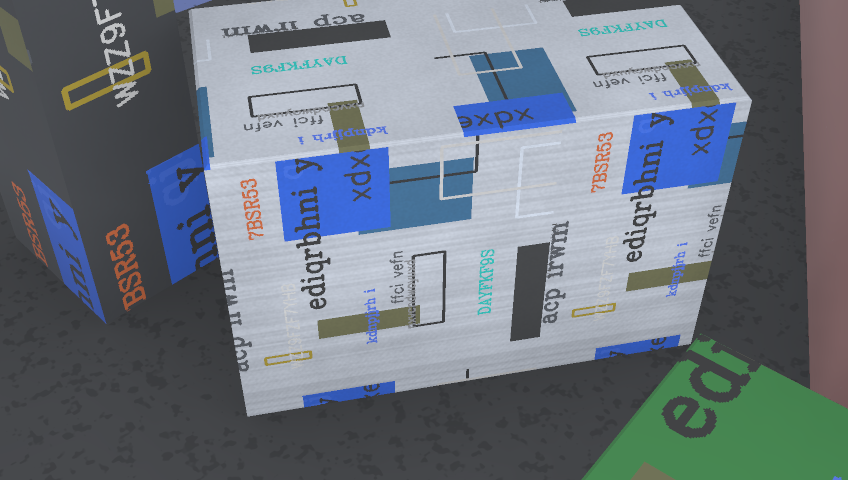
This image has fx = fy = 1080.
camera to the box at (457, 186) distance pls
9.1 inches
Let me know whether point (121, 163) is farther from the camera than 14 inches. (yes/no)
no
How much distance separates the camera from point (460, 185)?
9.1 inches
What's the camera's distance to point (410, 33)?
9.9 inches
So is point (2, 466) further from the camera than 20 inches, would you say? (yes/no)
no
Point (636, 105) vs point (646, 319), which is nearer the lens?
point (636, 105)
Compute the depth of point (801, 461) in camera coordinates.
7.6 inches
